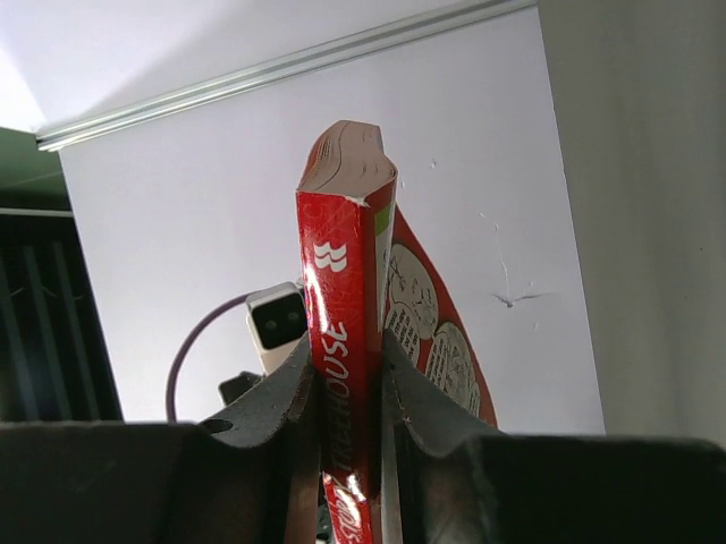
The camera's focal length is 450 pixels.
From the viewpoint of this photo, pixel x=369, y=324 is 107 mm away.
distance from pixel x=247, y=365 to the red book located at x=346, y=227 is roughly 809 mm
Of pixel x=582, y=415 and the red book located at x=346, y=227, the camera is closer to the red book located at x=346, y=227.
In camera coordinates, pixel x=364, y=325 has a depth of 106 mm.
